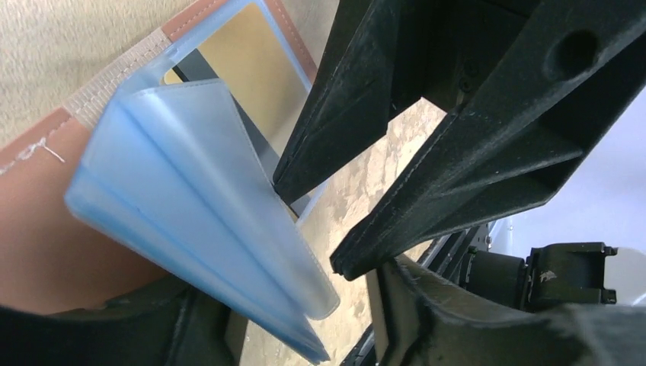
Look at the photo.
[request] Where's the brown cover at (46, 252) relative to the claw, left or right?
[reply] I'm going with left.
